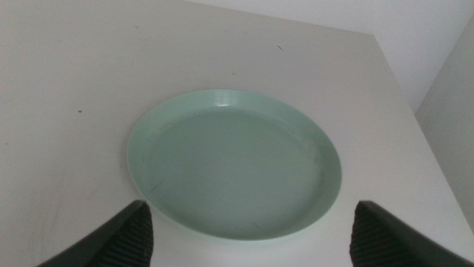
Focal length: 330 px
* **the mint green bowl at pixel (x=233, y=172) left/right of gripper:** left
